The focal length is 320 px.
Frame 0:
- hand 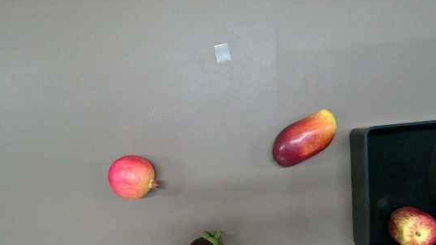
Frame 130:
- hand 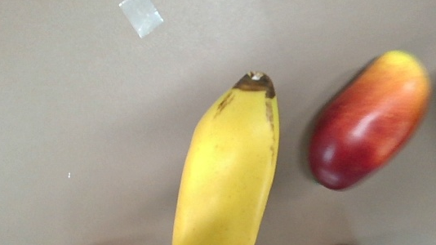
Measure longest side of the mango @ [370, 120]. 4.6 in
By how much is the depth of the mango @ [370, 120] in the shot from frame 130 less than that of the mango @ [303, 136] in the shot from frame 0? 10.8 in
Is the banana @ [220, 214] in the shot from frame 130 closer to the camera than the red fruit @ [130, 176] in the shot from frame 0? yes
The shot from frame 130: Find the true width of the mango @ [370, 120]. 2.5 in
